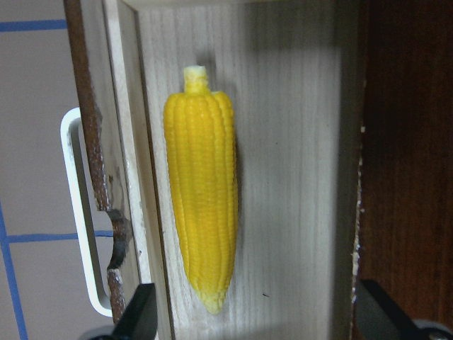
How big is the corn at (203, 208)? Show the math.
True size ≈ 19.1 cm
Edges: (195, 66), (209, 311)
Size in the image = √((209 - 195)² + (311 - 66)²) = 245 px
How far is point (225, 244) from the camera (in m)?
0.23
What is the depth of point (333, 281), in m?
0.28
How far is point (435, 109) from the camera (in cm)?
17.6
